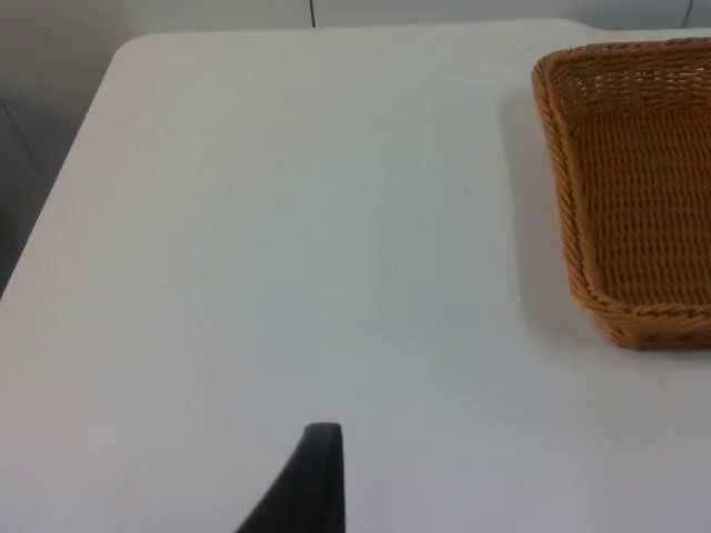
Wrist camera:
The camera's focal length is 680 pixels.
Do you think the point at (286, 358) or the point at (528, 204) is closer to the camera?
the point at (286, 358)

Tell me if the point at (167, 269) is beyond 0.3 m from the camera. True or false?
true

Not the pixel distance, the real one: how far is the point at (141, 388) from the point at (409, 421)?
approximately 0.182 m

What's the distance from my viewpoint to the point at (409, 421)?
approximately 0.437 m

